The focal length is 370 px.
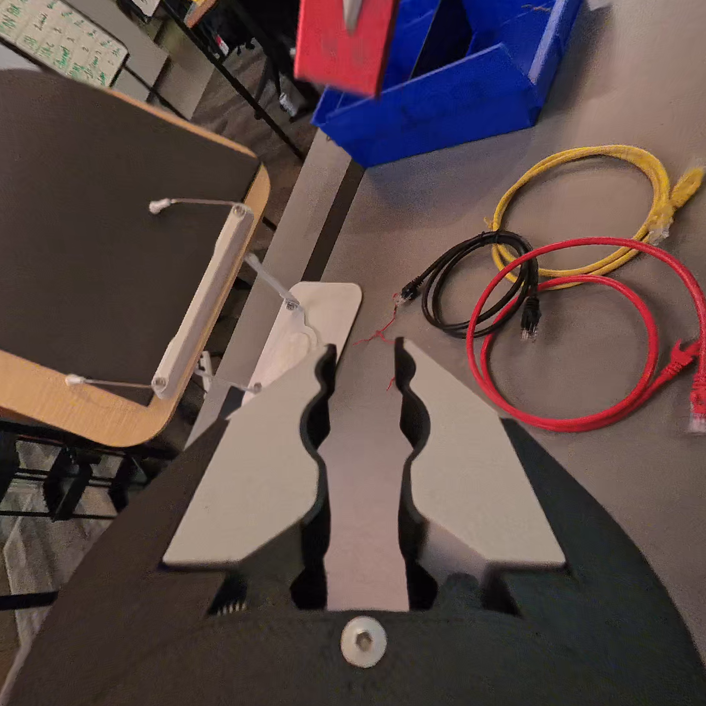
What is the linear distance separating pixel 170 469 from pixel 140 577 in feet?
0.08

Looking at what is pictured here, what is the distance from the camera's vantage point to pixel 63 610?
0.06 meters

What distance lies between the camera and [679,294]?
27.4cm

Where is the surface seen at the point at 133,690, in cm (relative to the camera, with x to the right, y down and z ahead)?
(-2.6, 4.1, 4.2)

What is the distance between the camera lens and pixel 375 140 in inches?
21.16

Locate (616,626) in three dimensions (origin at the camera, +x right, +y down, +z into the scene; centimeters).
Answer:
(3.8, 4.0, 4.9)

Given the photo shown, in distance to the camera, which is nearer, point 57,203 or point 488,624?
point 488,624

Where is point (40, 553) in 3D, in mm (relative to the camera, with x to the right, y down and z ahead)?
(-2306, 1498, 2716)

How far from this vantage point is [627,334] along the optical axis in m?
0.28

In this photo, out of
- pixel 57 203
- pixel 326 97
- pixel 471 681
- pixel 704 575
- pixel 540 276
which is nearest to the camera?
pixel 471 681

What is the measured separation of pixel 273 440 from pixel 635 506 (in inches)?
10.81

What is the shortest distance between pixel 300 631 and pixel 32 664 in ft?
0.12

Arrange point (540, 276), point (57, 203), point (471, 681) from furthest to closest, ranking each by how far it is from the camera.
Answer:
point (57, 203) > point (540, 276) > point (471, 681)

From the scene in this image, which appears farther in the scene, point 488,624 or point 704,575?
point 704,575

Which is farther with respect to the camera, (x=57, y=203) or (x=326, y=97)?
(x=326, y=97)

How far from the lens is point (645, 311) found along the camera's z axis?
270 millimetres

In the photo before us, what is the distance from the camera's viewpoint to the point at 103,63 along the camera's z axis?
1.29 meters

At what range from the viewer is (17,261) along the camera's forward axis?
1.298 feet

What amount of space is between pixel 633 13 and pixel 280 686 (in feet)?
1.98

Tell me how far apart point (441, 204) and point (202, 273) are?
0.29 m

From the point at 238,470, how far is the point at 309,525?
21mm

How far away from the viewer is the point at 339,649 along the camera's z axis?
0.150ft

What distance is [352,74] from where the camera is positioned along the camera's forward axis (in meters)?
0.26
